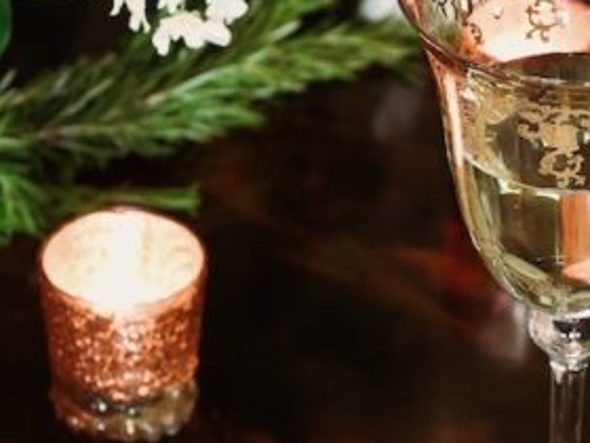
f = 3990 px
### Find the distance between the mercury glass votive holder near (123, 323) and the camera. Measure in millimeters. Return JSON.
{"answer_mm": 1267}

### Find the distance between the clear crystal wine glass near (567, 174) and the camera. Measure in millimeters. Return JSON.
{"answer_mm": 1153}

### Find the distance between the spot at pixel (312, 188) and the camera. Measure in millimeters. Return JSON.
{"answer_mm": 1434}

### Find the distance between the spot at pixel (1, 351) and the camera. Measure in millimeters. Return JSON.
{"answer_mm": 1343}

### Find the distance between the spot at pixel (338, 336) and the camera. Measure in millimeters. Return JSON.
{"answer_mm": 1361}

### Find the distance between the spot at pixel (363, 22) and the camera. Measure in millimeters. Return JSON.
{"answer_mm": 1502}

